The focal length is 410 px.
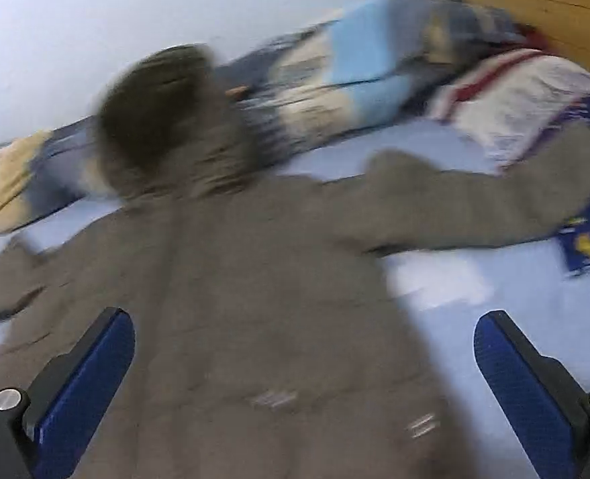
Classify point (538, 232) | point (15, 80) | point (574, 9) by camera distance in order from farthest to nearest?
1. point (15, 80)
2. point (574, 9)
3. point (538, 232)

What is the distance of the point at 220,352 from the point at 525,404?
35.4 centimetres

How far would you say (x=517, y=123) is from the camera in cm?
62.1

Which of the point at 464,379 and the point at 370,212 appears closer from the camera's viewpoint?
the point at 464,379

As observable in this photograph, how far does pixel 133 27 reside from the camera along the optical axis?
3.294 feet

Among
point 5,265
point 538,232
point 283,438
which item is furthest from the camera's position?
point 5,265

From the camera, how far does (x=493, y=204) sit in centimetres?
50.9

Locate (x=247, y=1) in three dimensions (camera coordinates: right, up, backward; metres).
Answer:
(-0.139, 0.663, -1.017)

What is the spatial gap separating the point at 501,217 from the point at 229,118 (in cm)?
42.1

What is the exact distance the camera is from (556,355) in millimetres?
336

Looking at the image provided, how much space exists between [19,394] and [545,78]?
32.54 inches

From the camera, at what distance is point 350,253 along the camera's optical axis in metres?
0.477

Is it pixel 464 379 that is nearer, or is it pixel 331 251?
pixel 464 379

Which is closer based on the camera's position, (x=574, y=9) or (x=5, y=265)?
(x=5, y=265)

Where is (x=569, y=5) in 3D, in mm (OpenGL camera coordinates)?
(626, 511, -667)

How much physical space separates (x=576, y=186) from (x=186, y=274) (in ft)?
1.698

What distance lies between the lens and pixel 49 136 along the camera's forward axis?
893 mm

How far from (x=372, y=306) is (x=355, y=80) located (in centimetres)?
48.7

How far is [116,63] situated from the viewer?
1055mm

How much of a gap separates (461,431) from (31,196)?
867 millimetres

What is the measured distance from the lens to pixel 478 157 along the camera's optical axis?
655 millimetres

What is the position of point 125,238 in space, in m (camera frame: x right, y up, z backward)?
(-0.265, -0.003, -0.610)

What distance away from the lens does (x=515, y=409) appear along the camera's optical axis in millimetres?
82
